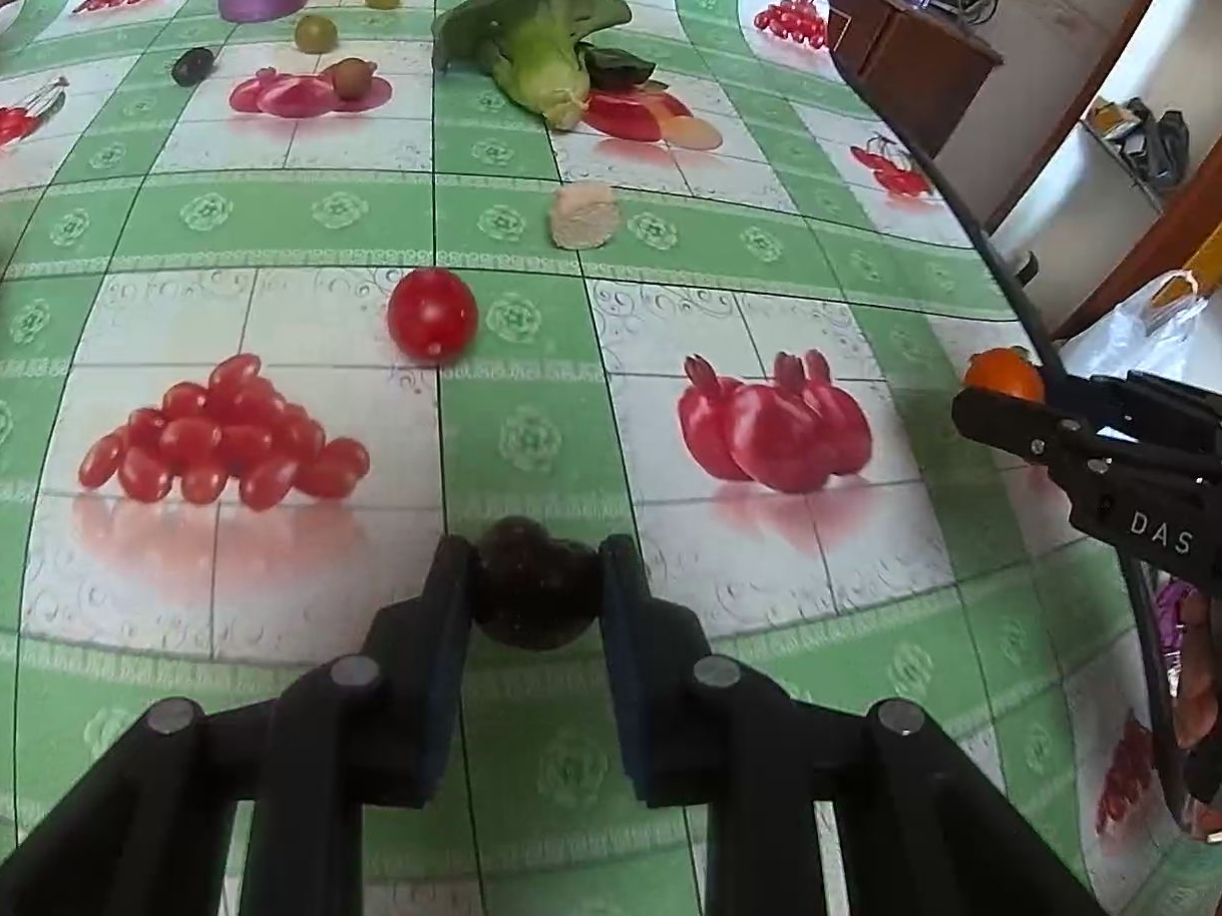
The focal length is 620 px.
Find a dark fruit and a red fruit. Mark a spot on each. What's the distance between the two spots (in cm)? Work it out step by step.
Dark fruit: at (538, 588), depth ≈ 11.4 cm
Red fruit: at (432, 313), depth ≈ 18.6 cm
Offset in the image plane ≈ 7.0 cm
Depth offset = 18.6 - 11.4 = 7.2 cm
Distance = √(offset in the image plane² + depth offset²) = √(7.0² + 7.2²) = 10.0 cm
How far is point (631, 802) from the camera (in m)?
0.139
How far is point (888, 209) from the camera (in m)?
0.330
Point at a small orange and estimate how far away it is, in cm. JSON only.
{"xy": [1005, 371], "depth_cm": 17.1}
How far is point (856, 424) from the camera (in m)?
0.227
